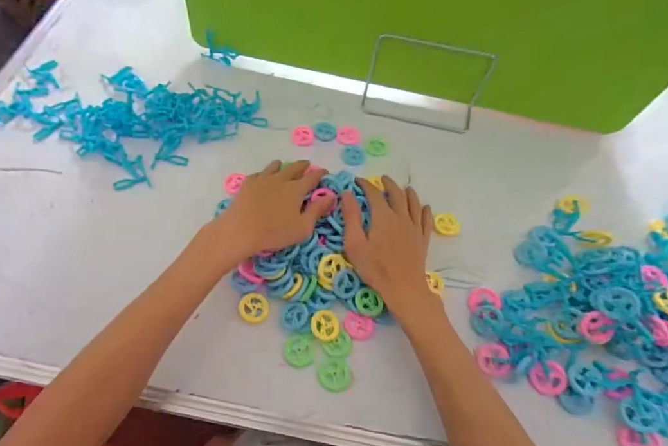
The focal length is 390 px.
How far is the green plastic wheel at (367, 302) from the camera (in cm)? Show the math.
Edges: (369, 287), (369, 317)
True size ≈ 3.0 cm
Apparent size = 317 − 287 = 30 px
Distance = focal length × true size / apparent size = 390 × 3.0 / 30 = 39.0 cm
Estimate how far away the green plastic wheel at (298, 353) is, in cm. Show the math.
Edges: (299, 334), (298, 368)
True size ≈ 3.3 cm
Apparent size = √((299 − 298)² + (368 − 334)²) = 34 px
Distance = focal length × true size / apparent size = 390 × 3.3 / 34 = 37.9 cm
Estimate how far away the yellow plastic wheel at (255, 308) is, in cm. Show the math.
Edges: (237, 308), (270, 308)
True size ≈ 3.3 cm
Apparent size = 270 − 237 = 33 px
Distance = focal length × true size / apparent size = 390 × 3.3 / 33 = 39.0 cm
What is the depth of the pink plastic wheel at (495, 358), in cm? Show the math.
Edges: (476, 358), (510, 358)
True size ≈ 3.3 cm
Apparent size = 510 − 476 = 34 px
Distance = focal length × true size / apparent size = 390 × 3.3 / 34 = 37.9 cm
